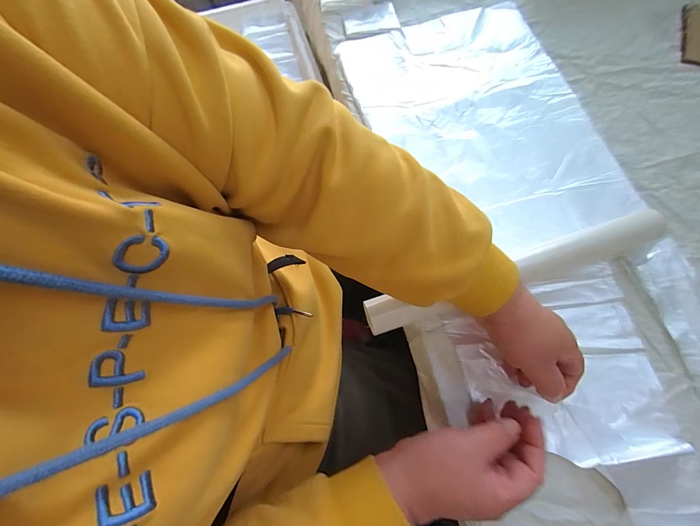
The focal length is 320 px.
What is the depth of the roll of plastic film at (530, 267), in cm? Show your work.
Edges: (367, 318), (665, 221)
Actual size ≈ 35.7 cm
Size in pixels = √((665 − 367)² + (318 − 221)²) = 313 px
Distance from the camera = focal length × actual size / size in pixels = 320 × 35.7 / 313 = 36.5 cm
